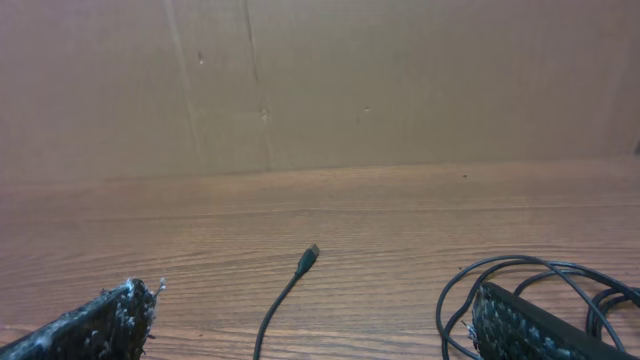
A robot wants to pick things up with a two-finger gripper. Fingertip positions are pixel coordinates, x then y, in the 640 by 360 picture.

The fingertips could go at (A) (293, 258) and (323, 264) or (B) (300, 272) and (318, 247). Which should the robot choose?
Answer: A

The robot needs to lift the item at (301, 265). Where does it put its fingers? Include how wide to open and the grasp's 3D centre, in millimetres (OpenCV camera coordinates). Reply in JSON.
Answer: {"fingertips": [[295, 258], [319, 265]], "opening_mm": 33, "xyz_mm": [-12, 100, 388]}

